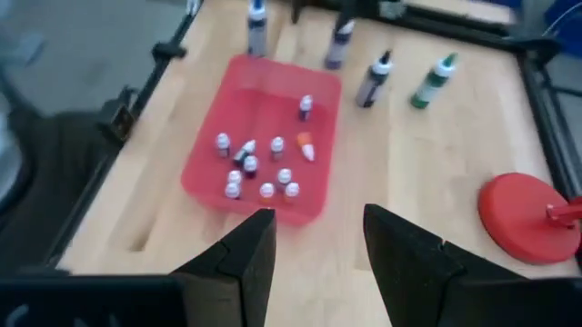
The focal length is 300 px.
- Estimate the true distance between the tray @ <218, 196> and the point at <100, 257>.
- Estimated: 16.5 cm.
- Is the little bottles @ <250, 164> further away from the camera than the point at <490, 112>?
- No.
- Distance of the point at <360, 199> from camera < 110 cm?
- Yes.
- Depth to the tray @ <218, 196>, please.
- The depth is 42.4 cm.
